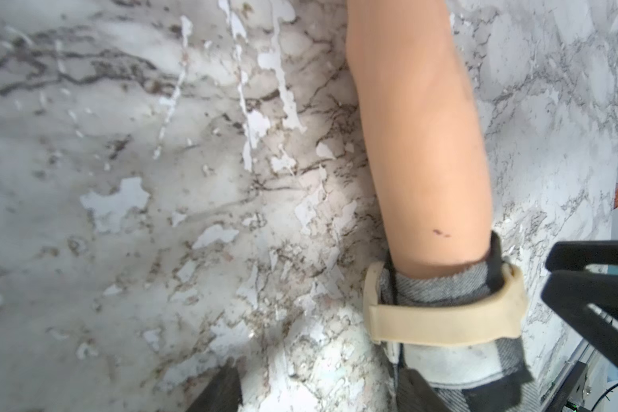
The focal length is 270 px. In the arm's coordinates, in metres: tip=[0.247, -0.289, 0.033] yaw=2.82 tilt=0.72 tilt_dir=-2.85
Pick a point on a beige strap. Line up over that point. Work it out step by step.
Beige strap: pixel (480, 321)
Where the gripper would land: (286, 353)
Error right in the image ≈ 0.047 m
Error up in the image ≈ 0.020 m
Image right, in the arm's axes = (cos(yaw), sin(yaw)) = (cos(2.82), sin(2.82)) = (-0.949, 0.316)
Image up, in the arm's axes = (-sin(yaw), cos(yaw)) = (-0.316, -0.949)
Move = error right * image right + error up * image up = 0.047 * (-0.949, 0.316) + 0.020 * (-0.316, -0.949) = (-0.051, -0.004) m
Goal = tip + move = (0.247, -0.289) + (-0.051, -0.004) = (0.196, -0.293) m
Length of the move = sqrt((-0.051)^2 + (-0.004)^2) = 0.051 m
Already lined up (within 0.02 m)? 0.051 >= 0.02, so no
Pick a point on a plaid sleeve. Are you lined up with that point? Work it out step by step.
Plaid sleeve: pixel (480, 378)
Where the gripper would land: (286, 353)
Error right in the image ≈ 0.052 m
Error up in the image ≈ -0.003 m
Image right, in the arm's axes = (cos(yaw), sin(yaw)) = (cos(2.82), sin(2.82)) = (-0.949, 0.316)
Image up, in the arm's axes = (-sin(yaw), cos(yaw)) = (-0.316, -0.949)
Move = error right * image right + error up * image up = 0.052 * (-0.949, 0.316) + (-0.003) * (-0.316, -0.949) = (-0.048, 0.019) m
Goal = tip + move = (0.247, -0.289) + (-0.048, 0.019) = (0.199, -0.270) m
Length of the move = sqrt((-0.048)^2 + 0.019^2) = 0.052 m
Lined up (within 0.02 m)? 0.052 >= 0.02, so no
